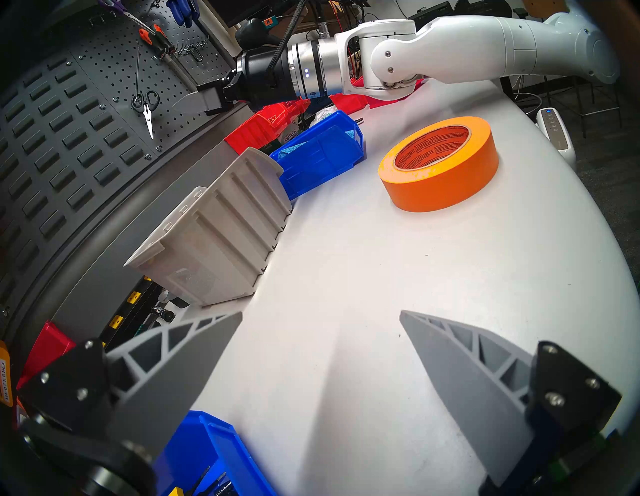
[request] Is the point at <551, 160> out past 30 centimeters from the camera? (Y/N)
[reply] N
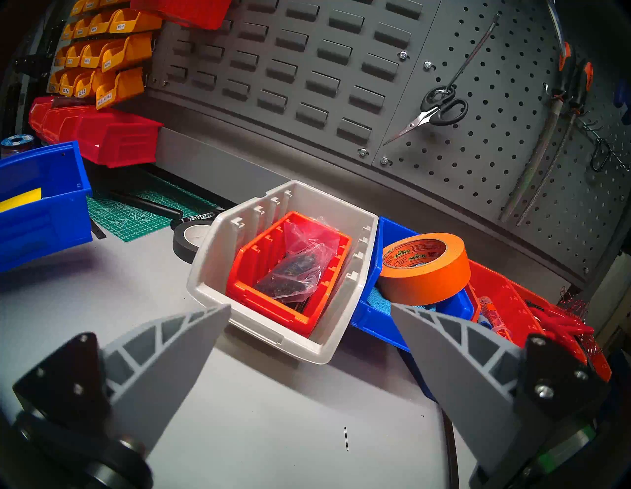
[request] Is the point at <379, 431> out past 20 centimeters from the camera? (Y/N)
[reply] Y
